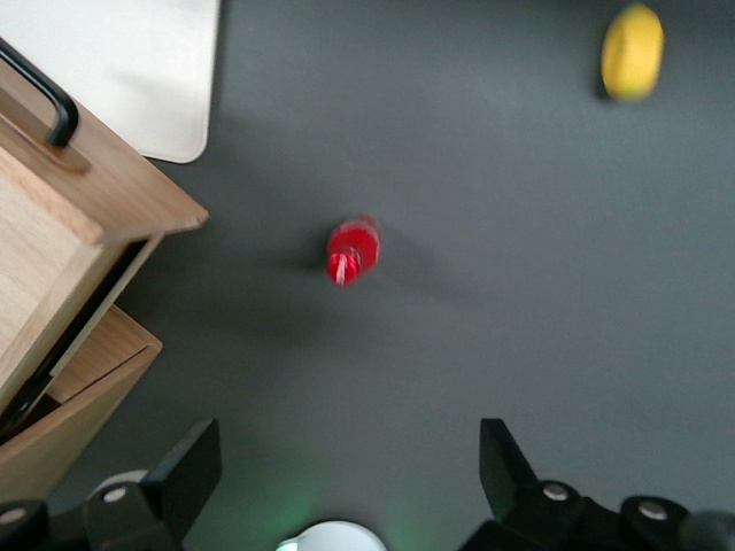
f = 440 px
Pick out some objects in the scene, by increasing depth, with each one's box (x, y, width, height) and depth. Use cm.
1. wooden drawer cabinet: [0, 41, 207, 399], 24.5 cm
2. red bottle: [327, 215, 55, 71], 39.6 cm
3. yellow lemon: [602, 3, 62, 98], 42.7 cm
4. white tray: [0, 0, 219, 163], 52.9 cm

